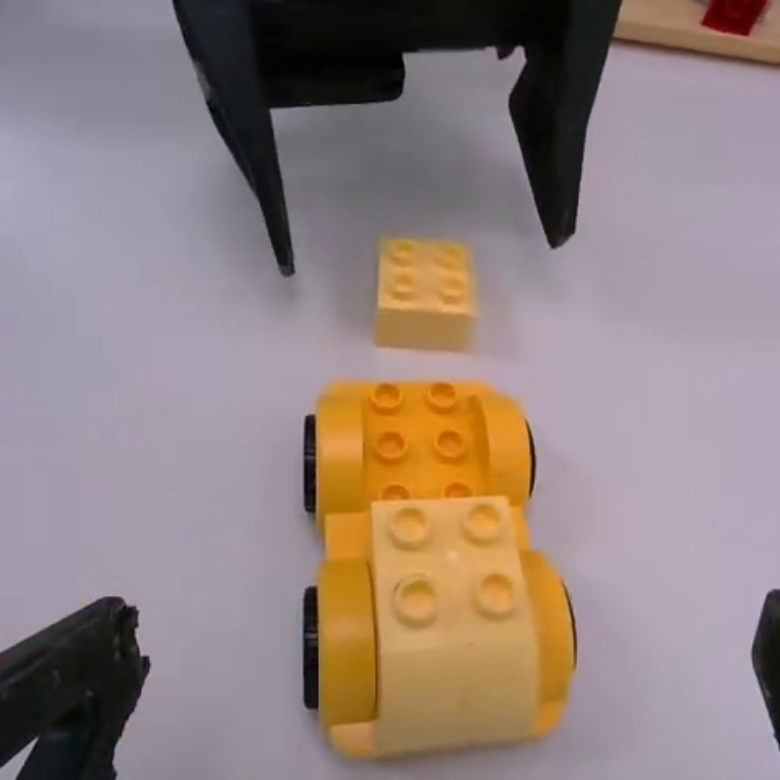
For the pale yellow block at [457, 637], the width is 3.2 cm.
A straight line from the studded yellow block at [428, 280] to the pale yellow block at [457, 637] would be 12.4 cm long.
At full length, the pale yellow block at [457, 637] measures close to 5.2 cm.
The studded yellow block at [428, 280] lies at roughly 21.6 cm from the camera.
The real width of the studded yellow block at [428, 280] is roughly 3.3 cm.
